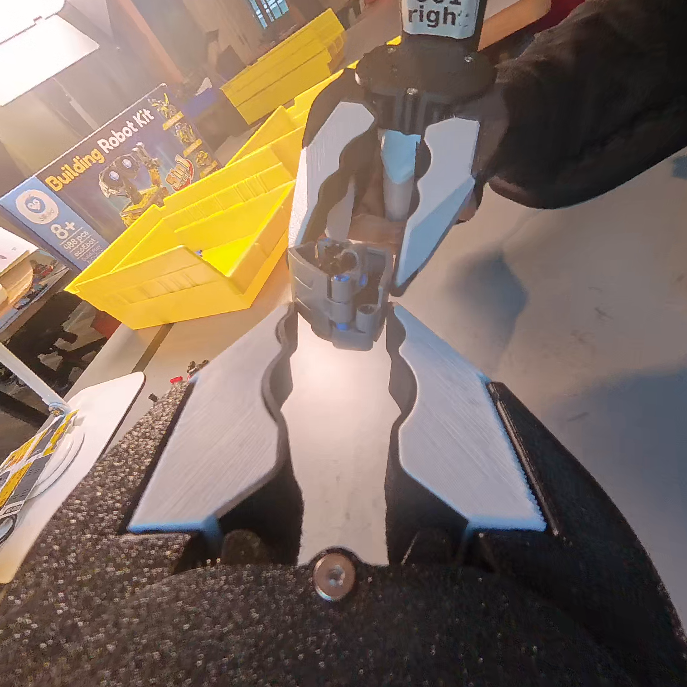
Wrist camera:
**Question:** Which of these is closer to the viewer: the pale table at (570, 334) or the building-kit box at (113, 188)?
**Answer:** the pale table

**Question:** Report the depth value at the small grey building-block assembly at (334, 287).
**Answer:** 12.3 cm

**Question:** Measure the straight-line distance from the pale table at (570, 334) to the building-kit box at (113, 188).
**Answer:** 66.9 cm

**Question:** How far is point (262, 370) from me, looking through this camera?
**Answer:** 9.8 cm

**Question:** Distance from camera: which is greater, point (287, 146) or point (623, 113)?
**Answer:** point (287, 146)

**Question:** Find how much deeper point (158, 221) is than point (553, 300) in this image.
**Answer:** 39.3 cm

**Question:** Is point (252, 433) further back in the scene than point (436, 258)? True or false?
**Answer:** false

